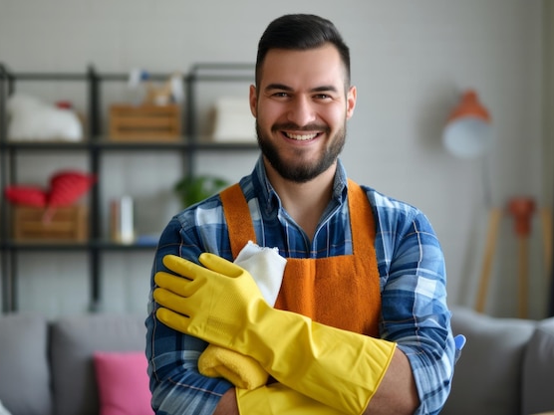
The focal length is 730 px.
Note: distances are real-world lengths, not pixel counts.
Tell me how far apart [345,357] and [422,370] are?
14 centimetres

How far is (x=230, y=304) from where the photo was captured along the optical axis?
113 centimetres

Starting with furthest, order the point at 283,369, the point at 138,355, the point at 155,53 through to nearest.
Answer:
the point at 155,53
the point at 138,355
the point at 283,369

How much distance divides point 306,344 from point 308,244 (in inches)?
8.8

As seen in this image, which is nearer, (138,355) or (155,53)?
(138,355)

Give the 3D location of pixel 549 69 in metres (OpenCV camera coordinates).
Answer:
(1.61, -0.82, 4.34)

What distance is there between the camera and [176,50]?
13.7ft

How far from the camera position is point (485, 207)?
14.4ft

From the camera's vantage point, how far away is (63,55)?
13.6ft

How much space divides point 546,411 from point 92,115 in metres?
2.84

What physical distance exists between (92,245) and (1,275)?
25.5 inches

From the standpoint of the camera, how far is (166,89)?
3882mm

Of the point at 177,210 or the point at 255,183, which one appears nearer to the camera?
the point at 255,183

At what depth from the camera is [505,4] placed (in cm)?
436

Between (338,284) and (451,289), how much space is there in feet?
10.9

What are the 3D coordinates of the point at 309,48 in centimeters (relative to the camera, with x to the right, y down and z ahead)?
(6, -27, 125)

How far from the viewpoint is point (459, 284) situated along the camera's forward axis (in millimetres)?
4401

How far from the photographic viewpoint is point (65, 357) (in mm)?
3007

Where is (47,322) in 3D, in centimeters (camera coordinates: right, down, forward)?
(-100, 50, 317)

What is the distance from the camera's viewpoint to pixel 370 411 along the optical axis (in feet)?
3.67

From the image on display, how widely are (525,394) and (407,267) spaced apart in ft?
5.10

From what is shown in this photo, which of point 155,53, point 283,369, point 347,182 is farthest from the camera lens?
point 155,53
